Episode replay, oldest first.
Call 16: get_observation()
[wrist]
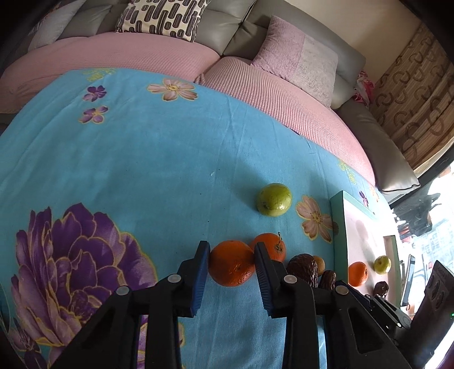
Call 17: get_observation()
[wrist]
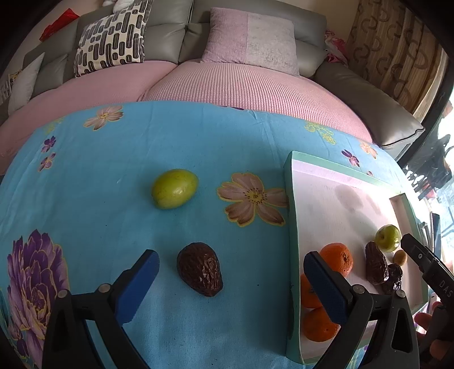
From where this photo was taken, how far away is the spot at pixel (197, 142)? The camera is 23.0cm from the spot at pixel (197, 142).
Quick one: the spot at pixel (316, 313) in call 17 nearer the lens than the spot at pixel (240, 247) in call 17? yes
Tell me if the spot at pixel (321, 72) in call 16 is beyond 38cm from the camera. yes
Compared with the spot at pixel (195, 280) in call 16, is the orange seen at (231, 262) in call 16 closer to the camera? no
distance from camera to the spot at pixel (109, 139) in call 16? I'd say 15.6cm.
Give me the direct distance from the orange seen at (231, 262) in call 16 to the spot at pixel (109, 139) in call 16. Around 18.4cm.
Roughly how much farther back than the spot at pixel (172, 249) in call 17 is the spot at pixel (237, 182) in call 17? Just about 5.6cm.
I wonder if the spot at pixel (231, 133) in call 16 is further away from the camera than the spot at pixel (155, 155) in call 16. yes
